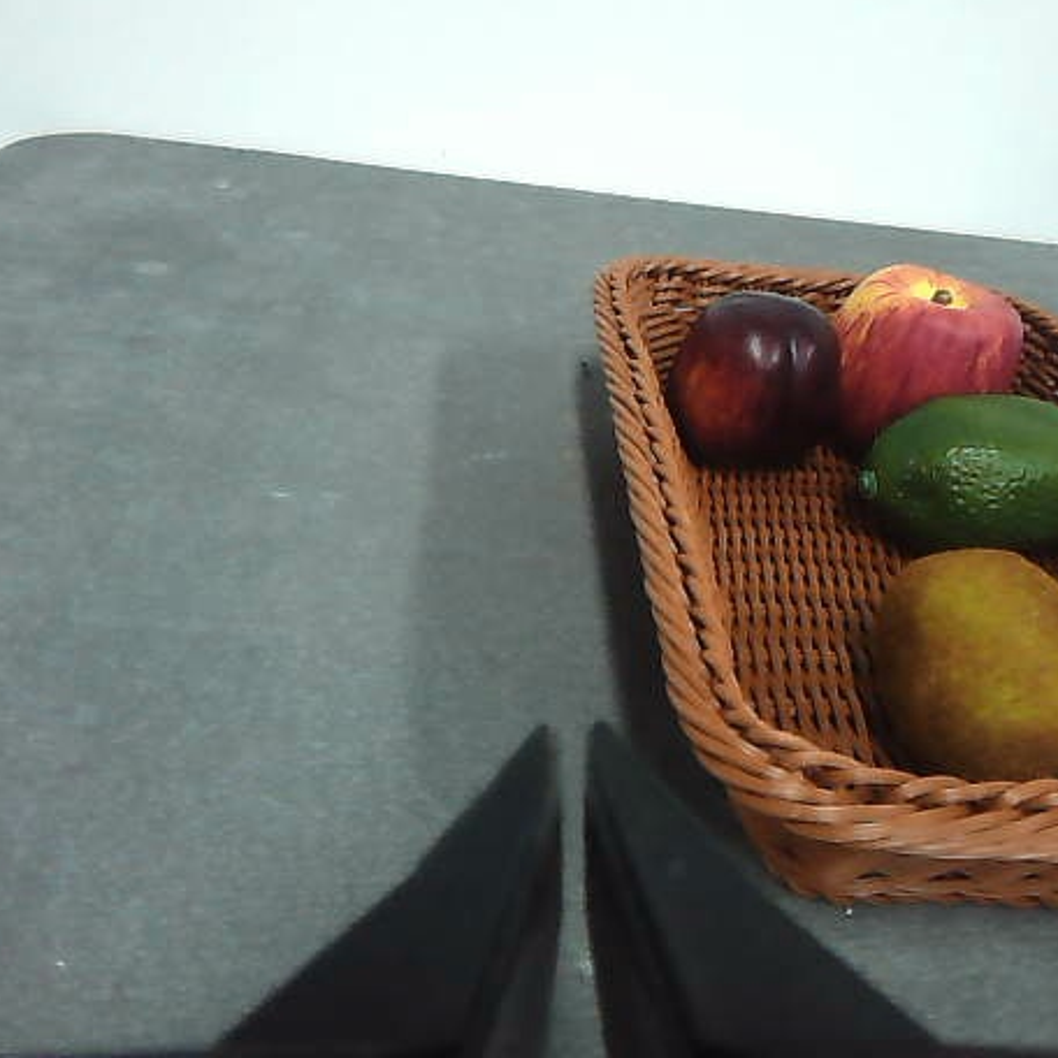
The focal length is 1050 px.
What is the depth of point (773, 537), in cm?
36.9
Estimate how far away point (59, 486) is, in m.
0.357
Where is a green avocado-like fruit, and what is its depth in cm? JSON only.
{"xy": [987, 469], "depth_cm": 34.0}
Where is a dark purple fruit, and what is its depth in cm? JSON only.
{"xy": [755, 377], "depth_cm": 37.1}
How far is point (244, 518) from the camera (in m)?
0.354
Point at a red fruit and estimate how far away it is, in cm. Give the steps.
Pixel: (926, 346)
Opposite edges: (838, 366), (1011, 307)
Apparent size = sqrt((1011 - 838)**2 + (366 - 307)**2) = 183 px
Real size ~ 6.6 cm
Distance from the camera = focal length * real size / apparent size = 1050 * 6.6 / 183 = 37.9 cm
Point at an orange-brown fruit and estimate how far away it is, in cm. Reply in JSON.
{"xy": [998, 667], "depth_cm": 25.7}
